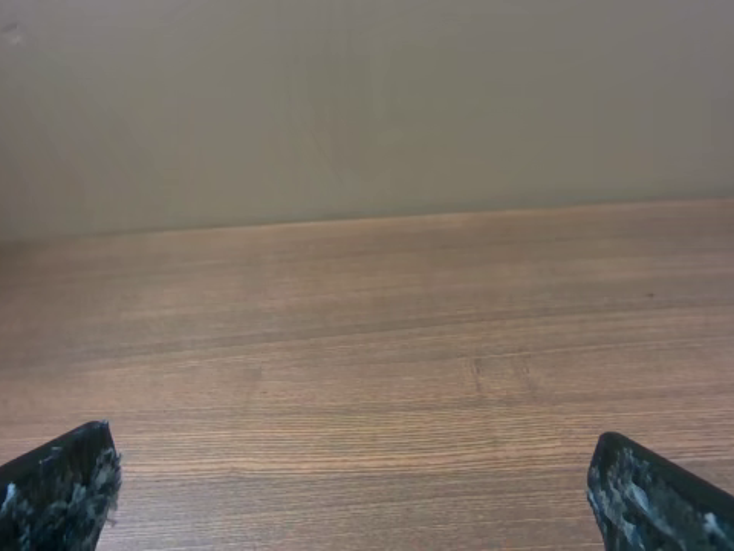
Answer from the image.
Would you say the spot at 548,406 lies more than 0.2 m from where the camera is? Yes
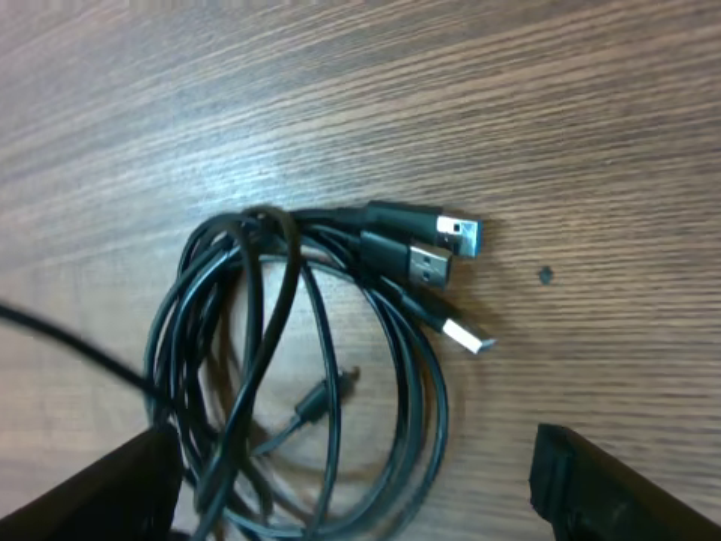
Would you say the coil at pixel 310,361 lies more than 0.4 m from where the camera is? No
